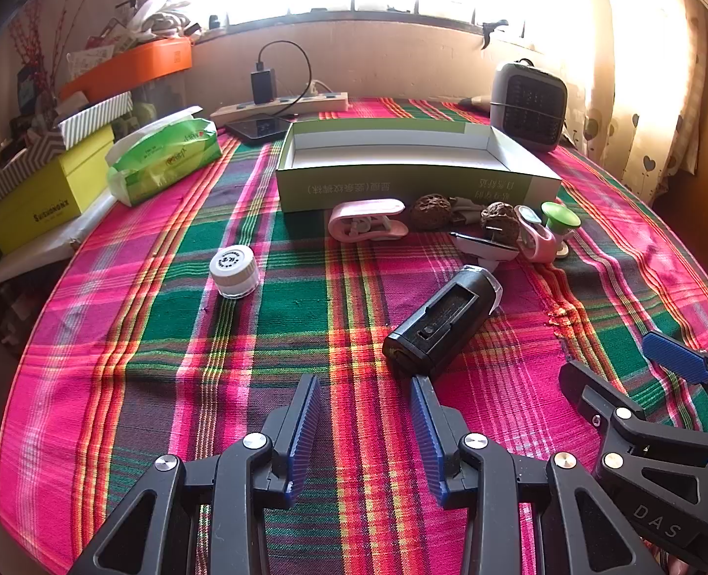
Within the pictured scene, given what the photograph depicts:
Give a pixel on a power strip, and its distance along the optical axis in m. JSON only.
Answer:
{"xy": [281, 105], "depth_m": 0.455}

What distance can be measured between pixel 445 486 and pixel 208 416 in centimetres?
10.3

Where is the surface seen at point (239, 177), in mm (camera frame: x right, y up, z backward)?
(-116, 113, -280)

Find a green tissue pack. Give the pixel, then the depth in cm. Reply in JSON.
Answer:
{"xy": [168, 155], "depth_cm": 27.1}

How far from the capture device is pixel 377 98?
56.6 cm

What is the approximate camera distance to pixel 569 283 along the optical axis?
16.8 cm

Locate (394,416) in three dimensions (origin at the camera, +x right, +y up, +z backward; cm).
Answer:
(1.7, -5.3, -11.6)

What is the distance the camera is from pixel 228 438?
4.28 inches

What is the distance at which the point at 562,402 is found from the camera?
113 millimetres

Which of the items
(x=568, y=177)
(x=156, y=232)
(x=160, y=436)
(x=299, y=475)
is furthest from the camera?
(x=568, y=177)

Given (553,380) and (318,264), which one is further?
(318,264)

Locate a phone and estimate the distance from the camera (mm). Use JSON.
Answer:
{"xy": [259, 128], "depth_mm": 380}

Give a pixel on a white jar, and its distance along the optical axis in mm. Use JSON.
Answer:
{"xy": [234, 271], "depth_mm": 153}

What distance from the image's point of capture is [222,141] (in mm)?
382

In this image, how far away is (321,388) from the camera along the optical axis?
0.13 metres

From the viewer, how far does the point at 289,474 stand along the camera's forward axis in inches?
2.64

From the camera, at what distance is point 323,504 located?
0.09 metres

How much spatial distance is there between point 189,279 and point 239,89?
0.60m

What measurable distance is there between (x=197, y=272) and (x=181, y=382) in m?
0.08

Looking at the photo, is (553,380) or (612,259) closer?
(553,380)

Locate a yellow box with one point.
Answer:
(45, 199)

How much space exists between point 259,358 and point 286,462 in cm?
7.4
